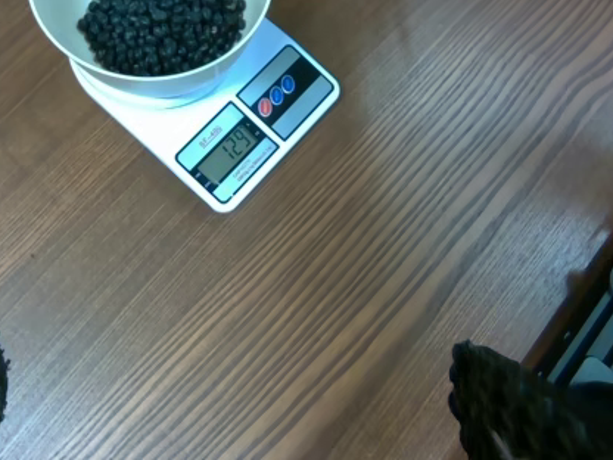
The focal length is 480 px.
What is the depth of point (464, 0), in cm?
45.1
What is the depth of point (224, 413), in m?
0.36
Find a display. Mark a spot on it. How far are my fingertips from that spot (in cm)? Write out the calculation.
Where the fingertips would meet: at (234, 364), depth ≈ 9.5 cm
Display: at (229, 152), depth ≈ 38.3 cm
Ahead = object depth - fingertip depth = 38.3 - 9.5 = 28.8 cm
Right of the fingertips ≈ -0.7 cm
Down from the fingertips ≈ -6.8 cm
Straight-line distance = √(ahead² + right² + down²) = √(28.8² + (-0.7)² + (-6.8)²) = 29.6 cm
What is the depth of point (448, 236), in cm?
39.8
